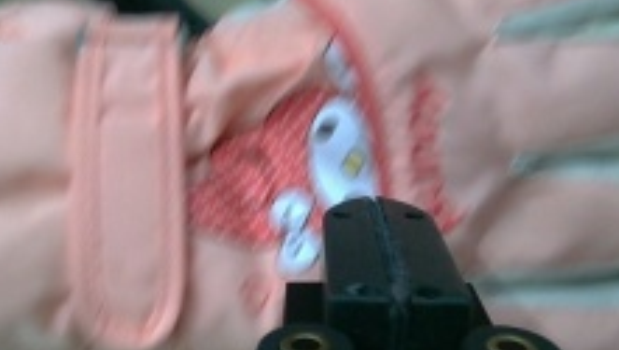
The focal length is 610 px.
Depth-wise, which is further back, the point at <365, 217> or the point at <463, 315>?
the point at <365, 217>
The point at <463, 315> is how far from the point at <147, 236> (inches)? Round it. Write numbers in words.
three inches
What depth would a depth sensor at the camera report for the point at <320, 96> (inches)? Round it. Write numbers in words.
five inches
